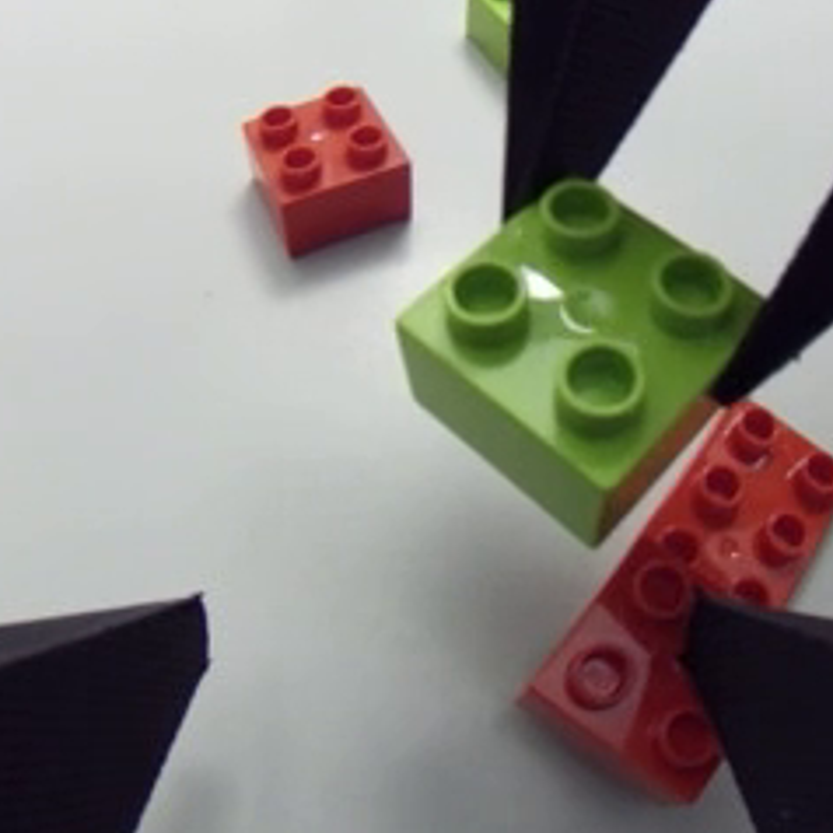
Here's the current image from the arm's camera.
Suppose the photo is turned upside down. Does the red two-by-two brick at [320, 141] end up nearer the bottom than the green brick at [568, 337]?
yes
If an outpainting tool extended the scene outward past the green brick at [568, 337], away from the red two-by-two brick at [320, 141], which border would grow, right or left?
right
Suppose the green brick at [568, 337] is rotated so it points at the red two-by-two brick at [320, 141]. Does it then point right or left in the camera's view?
left
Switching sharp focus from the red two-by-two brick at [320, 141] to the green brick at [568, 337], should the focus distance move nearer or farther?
nearer
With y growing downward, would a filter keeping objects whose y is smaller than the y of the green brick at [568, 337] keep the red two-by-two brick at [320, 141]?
yes
